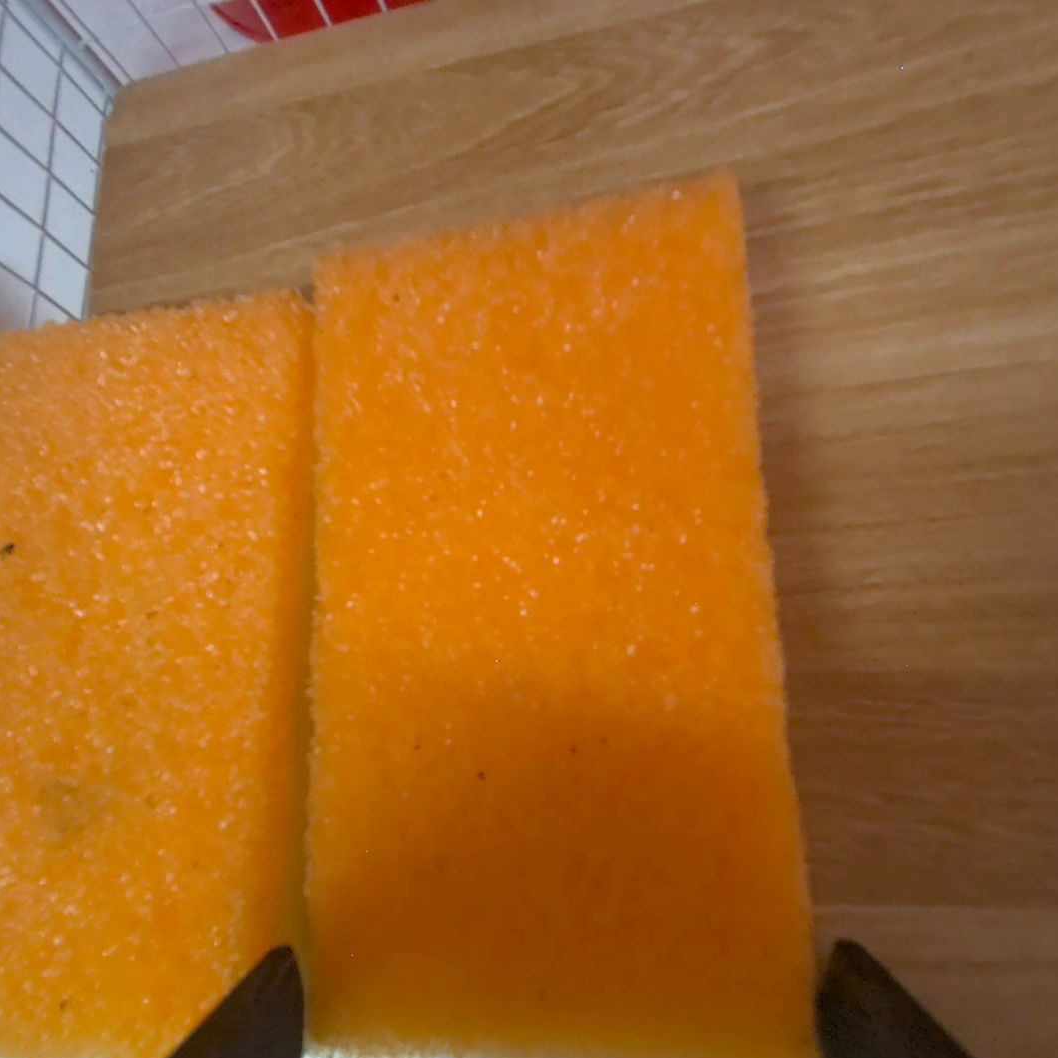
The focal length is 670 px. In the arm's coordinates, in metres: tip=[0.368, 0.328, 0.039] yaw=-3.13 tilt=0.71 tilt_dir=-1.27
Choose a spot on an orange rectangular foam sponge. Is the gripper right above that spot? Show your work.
Orange rectangular foam sponge: pixel (561, 898)
Where the gripper would land: (545, 982)
Offset right in the image ≈ 0.004 m
Offset up in the image ≈ 0.012 m
Image right, in the arm's axes = (cos(yaw), sin(yaw)) = (cos(-3.13), sin(-3.13)) = (-1.000, -0.012)
Image up, in the arm's axes = (-sin(yaw), cos(yaw)) = (0.012, -1.000)
Move = offset right · image right + offset up · image up = 0.004 · (-1.000, -0.012) + 0.012 · (0.012, -1.000) = (-0.004, -0.012) m
New position = tip + move = (0.368, 0.328) + (-0.004, -0.012) = (0.364, 0.316) m
Length of the move = √((-0.004)² + (-0.012)²) = 0.013 m
Lined up (within 0.02 m)? 0.013 < 0.02, so yes
